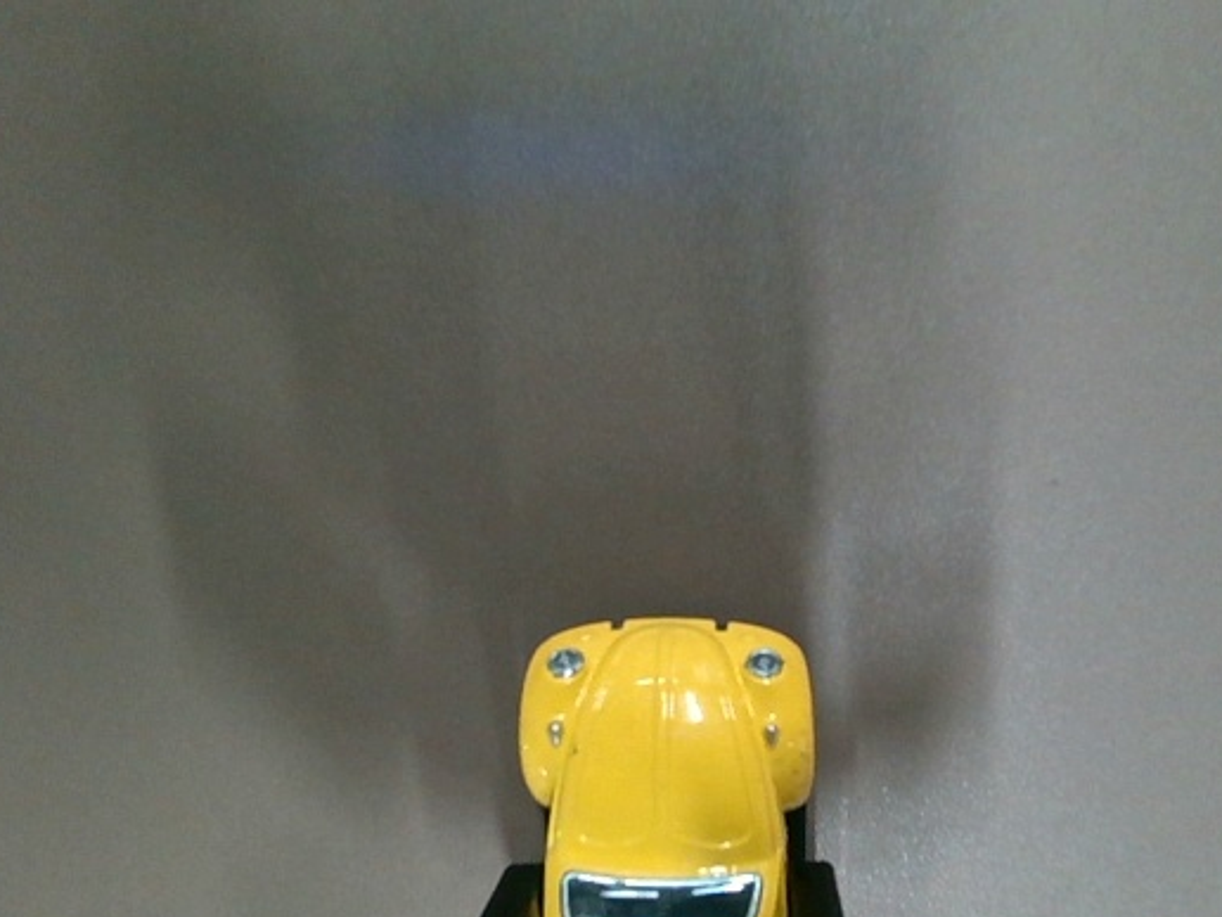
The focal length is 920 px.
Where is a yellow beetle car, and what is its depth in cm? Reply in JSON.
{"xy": [664, 728], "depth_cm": 13.3}
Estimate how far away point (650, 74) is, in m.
0.136
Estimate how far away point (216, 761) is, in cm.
16.1
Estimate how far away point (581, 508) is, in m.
0.150
